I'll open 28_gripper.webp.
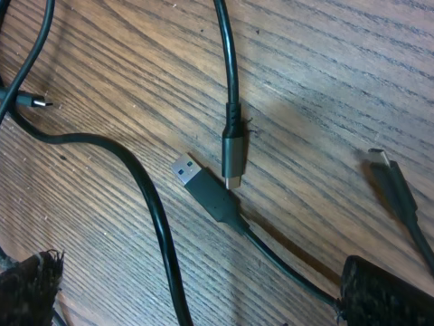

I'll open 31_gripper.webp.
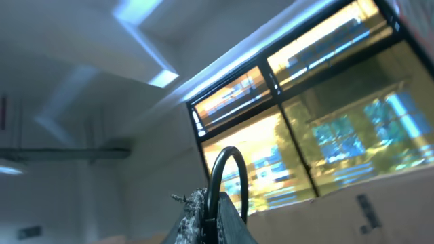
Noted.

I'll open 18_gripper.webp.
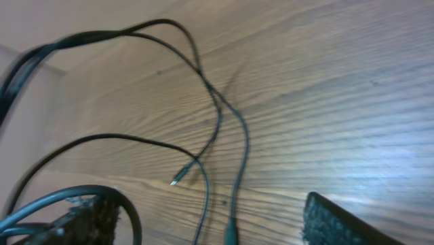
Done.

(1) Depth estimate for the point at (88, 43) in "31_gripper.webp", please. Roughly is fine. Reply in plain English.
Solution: The point at (88, 43) in "31_gripper.webp" sits about 211 cm away.
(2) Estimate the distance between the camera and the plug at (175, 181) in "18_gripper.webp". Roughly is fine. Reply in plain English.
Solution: It's about 33 cm away.
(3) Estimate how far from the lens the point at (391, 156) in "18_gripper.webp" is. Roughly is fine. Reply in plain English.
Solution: The point at (391, 156) in "18_gripper.webp" sits about 19 cm away.
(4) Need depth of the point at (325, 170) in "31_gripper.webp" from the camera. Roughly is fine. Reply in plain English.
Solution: The camera is 246 cm from the point at (325, 170) in "31_gripper.webp".
